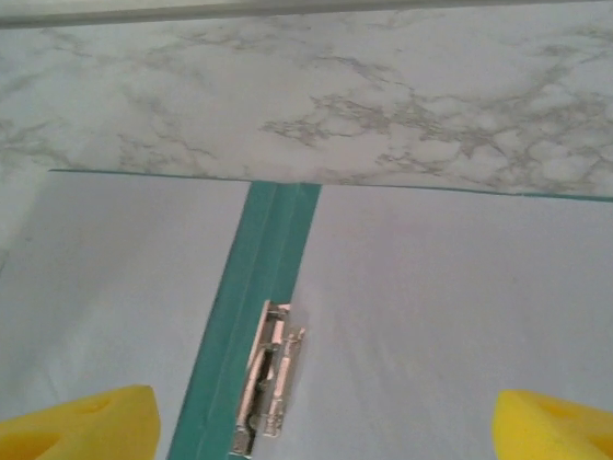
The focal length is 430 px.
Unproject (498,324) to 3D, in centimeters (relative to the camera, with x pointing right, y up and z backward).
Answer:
(12.0, -5.9, -26.2)

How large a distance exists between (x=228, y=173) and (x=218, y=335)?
14.7 cm

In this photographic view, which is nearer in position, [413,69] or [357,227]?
[357,227]

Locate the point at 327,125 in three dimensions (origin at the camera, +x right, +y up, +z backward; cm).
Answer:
(1.9, 9.3, -38.5)

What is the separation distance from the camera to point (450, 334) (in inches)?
10.44

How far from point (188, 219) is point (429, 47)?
27.3 centimetres

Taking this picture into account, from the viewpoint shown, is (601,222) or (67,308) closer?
(601,222)

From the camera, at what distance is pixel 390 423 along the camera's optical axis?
0.25 m

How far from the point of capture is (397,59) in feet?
1.34

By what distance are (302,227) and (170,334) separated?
0.409 ft

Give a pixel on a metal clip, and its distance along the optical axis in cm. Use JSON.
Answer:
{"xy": [266, 382], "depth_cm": 27.4}

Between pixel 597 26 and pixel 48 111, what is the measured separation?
0.56m

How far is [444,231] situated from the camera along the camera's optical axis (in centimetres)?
30.3

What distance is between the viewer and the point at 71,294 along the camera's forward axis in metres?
0.35

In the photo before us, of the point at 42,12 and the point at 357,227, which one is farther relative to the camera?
the point at 42,12

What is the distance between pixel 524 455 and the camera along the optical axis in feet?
0.25

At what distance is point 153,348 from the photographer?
0.31 m

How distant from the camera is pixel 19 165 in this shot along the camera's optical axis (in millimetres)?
456
